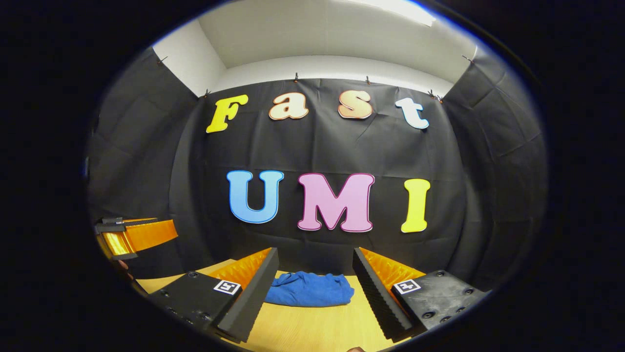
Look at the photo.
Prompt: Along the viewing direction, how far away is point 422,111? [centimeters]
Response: It's 80.4 cm away.

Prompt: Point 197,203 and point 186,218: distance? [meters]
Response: Straight line: 0.140 m.

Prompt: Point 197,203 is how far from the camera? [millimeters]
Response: It's 769 mm away.

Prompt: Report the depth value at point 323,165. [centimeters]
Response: Approximately 75.7 cm.

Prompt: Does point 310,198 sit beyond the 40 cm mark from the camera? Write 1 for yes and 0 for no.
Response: 1

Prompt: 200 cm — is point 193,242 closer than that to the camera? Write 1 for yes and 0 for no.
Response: 1

